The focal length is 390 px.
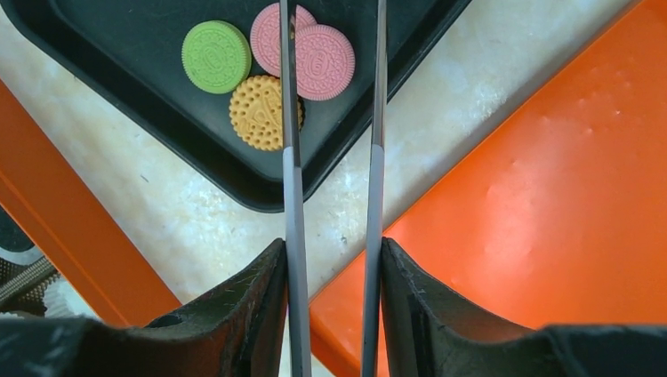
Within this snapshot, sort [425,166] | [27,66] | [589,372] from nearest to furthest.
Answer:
[589,372], [425,166], [27,66]

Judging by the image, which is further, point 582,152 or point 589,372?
point 582,152

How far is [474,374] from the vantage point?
48mm

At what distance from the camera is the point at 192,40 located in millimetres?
248

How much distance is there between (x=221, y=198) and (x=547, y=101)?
0.230m

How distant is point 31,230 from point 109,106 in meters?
0.097

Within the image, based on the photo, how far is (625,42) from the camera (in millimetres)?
215

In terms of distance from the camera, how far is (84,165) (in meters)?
0.299

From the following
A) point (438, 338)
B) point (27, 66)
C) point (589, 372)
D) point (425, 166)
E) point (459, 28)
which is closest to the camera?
point (589, 372)

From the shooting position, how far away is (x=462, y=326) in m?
0.069

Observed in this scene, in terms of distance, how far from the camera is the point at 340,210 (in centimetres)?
27.6

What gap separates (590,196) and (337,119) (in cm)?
17.3

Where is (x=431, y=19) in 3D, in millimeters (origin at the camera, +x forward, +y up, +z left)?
(221, 98, -57)

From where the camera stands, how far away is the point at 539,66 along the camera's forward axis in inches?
8.98

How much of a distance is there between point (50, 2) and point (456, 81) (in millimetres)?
273

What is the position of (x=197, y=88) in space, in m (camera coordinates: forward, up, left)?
(0.266, 0.068, 0.092)

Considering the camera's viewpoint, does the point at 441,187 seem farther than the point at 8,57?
No

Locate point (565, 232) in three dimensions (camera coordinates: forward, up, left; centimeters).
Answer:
(25.2, -3.0, -15.7)

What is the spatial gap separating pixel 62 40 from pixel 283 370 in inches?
11.64

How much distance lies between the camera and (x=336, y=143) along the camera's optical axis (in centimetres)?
25.1

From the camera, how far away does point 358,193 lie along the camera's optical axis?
0.885 ft

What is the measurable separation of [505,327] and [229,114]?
23.7cm
